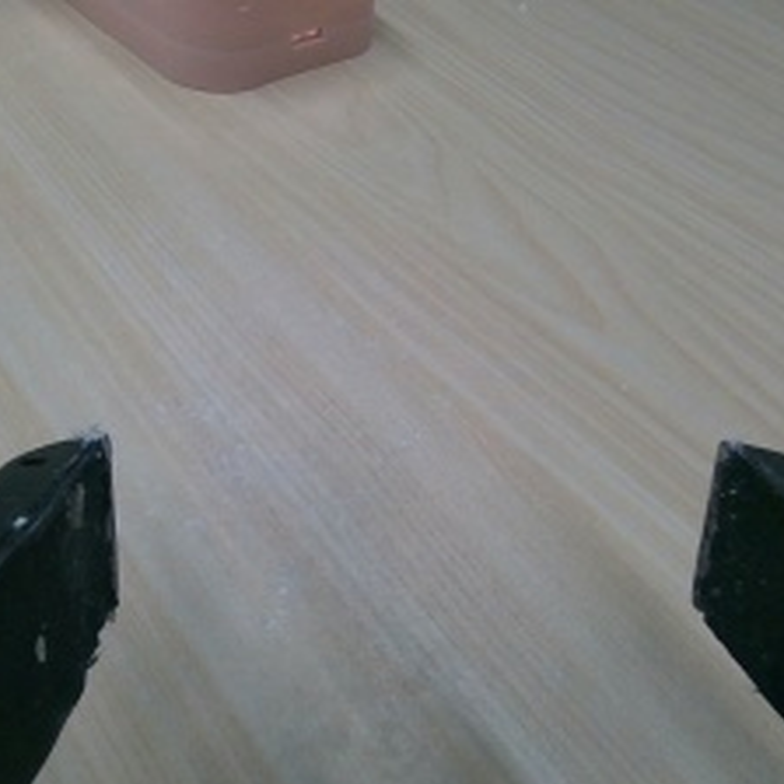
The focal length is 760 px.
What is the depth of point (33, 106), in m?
0.223
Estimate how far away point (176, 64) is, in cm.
23.8
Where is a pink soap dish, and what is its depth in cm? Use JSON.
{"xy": [225, 43], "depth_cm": 23.3}
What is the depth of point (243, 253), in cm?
19.7
